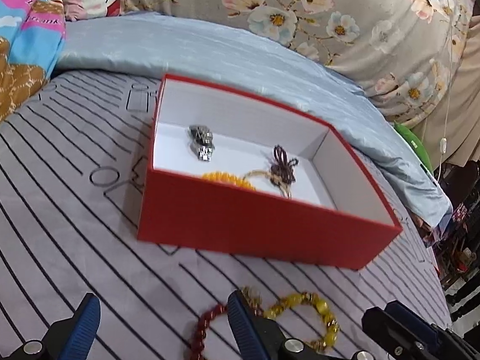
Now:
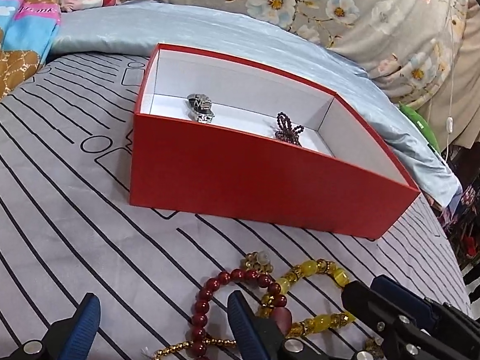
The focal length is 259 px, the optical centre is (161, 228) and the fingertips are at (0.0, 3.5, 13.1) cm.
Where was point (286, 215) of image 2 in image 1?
[277, 251]
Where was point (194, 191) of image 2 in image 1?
[195, 230]
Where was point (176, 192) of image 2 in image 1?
[179, 229]
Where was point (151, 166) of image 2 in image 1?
[159, 208]
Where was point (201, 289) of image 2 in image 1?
[199, 319]
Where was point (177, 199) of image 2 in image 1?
[180, 236]
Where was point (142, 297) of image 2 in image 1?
[148, 325]
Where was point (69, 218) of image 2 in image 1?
[82, 251]
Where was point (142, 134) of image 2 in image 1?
[154, 185]
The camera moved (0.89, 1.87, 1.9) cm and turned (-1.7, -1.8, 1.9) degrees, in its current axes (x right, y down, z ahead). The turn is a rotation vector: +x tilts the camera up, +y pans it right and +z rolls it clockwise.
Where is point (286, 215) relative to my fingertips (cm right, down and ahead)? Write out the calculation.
In image 1: (277, 251)
Lens distortion: too large to triangulate
Depth ~ 16.3 cm
Right of the camera ~ 8.5 cm
Down from the camera ~ -0.9 cm
From the fingertips = (right, down, depth) - fingertips = (8.5, -0.9, 16.3) - (0.0, 3.5, 13.1) = (8.5, -4.4, 3.2) cm
Between the fingers? no
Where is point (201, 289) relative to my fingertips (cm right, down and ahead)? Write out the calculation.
In image 1: (199, 319)
Lens distortion: too large to triangulate
Depth ~ 13.3 cm
Right of the camera ~ 2.1 cm
Down from the camera ~ 3.3 cm
From the fingertips = (right, down, depth) - fingertips = (2.1, 3.3, 13.3) - (0.0, 3.5, 13.1) = (2.1, -0.2, 0.2) cm
Between the fingers? maybe
